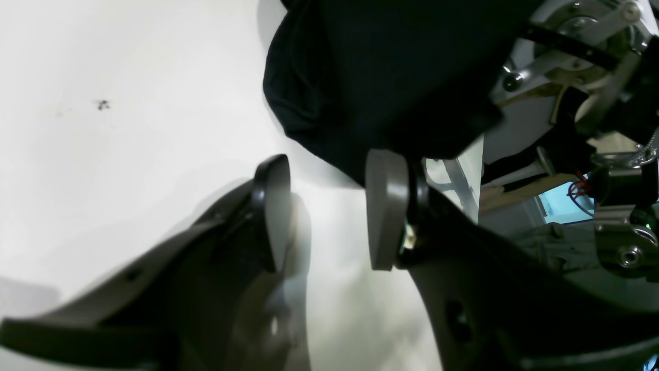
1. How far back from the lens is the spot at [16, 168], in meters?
around 0.090 meters
